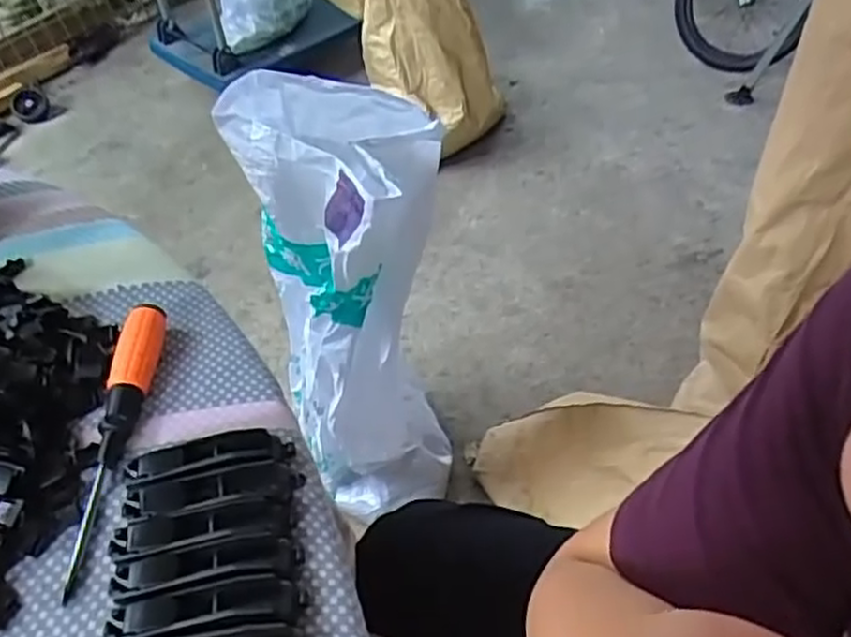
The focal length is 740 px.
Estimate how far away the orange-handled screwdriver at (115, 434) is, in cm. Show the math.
Edges: (159, 307), (62, 600)
Physical size across the line of sight ≈ 14.9 cm
Apparent size = √((159 − 62)² + (600 − 307)²) = 309 px
Depth = focal length × physical size / apparent size = 740 × 14.9 / 309 = 35.7 cm
